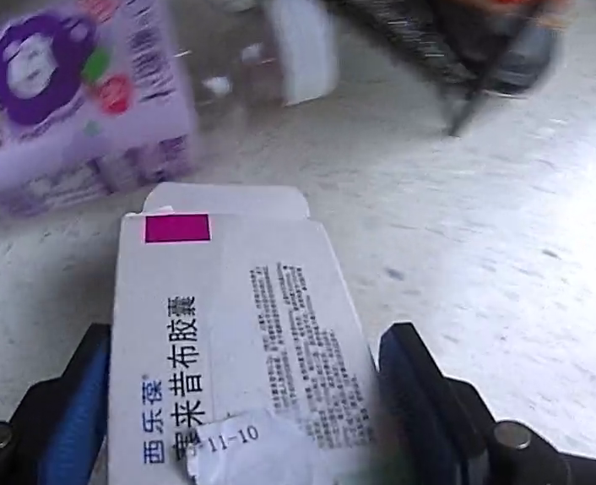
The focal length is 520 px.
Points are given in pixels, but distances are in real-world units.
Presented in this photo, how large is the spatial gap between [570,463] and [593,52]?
0.757ft

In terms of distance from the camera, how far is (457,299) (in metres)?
0.20

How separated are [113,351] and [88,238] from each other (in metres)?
0.11

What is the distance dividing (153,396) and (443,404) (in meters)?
0.06

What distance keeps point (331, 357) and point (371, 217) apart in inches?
3.89

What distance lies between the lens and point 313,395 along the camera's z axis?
107mm

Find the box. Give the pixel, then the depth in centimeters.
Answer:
(250, 427), 9.8 centimeters

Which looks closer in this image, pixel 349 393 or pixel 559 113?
pixel 349 393

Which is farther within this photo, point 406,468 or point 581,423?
point 581,423

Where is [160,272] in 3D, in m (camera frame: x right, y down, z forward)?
(-0.035, 0.008, 0.127)

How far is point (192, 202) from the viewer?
0.535 feet

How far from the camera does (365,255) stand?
20.2cm

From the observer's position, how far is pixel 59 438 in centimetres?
7.8

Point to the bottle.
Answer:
[81,106]

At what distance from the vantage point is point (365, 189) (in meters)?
0.21

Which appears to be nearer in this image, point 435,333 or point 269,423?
point 269,423

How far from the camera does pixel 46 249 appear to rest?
0.20 metres

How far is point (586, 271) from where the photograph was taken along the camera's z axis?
0.21 m

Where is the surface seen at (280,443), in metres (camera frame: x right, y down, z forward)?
(-0.003, 0.040, 0.096)
